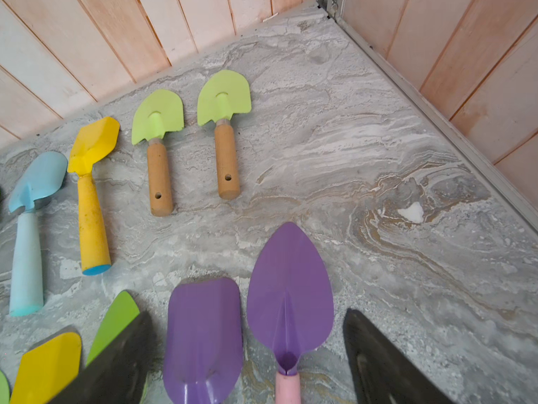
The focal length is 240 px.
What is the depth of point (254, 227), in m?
0.247
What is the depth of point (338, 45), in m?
0.327
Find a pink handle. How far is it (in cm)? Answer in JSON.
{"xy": [288, 391], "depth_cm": 17.6}
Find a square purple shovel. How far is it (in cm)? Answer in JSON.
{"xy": [203, 333], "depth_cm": 20.2}
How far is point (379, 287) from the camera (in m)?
0.205
